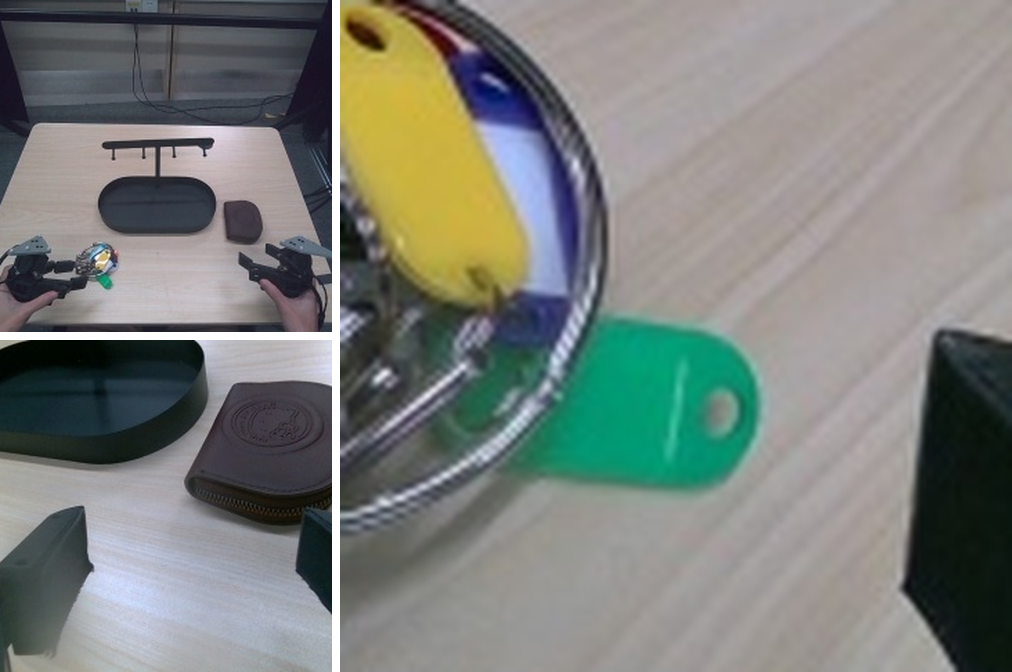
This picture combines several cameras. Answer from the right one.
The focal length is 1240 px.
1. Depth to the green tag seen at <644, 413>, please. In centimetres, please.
~16.9 cm
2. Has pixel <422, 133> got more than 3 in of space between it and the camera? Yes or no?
yes
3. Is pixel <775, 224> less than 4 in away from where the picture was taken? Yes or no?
no
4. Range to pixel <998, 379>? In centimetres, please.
~9.8 cm
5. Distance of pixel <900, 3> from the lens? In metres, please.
~0.252 m
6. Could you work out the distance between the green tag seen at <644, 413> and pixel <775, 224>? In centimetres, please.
~5.2 cm
